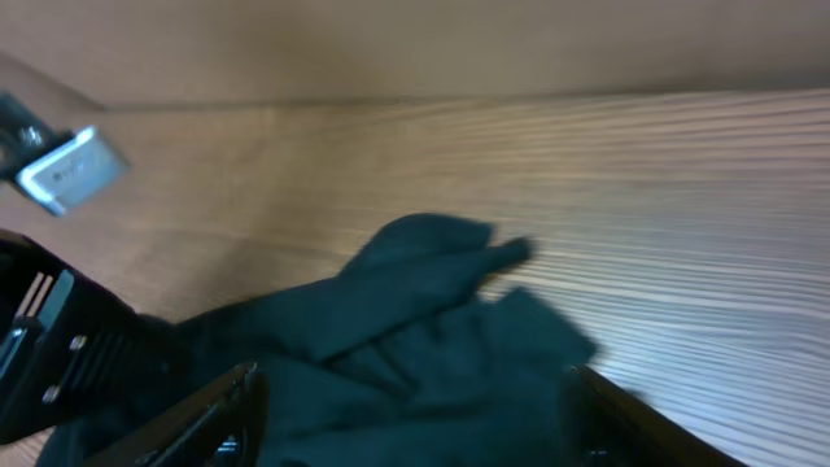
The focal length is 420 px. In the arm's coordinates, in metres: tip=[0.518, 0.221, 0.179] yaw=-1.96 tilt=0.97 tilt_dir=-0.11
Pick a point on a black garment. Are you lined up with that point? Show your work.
Black garment: at (413, 370)
Going straight down, the gripper lands at: (522, 427)
Gap right in the image ~ -0.069 m
Gap up in the image ~ 0.036 m
Image right, in the arm's axes = (cos(yaw), sin(yaw)) = (cos(-1.96), sin(-1.96)) = (-0.379, -0.925)
Image up, in the arm's axes = (-sin(yaw), cos(yaw)) = (0.925, -0.379)
Move = gap right * image right + gap up * image up = -0.069 * (-0.379, -0.925) + 0.036 * (0.925, -0.379) = (0.059, 0.050) m
Target = tip + move = (0.518, 0.221) + (0.059, 0.050) = (0.577, 0.271) m
Length of the move = sqrt(0.059**2 + 0.050**2) = 0.077 m
Lined up (within 0.02 m)? 0.077 >= 0.02, so no
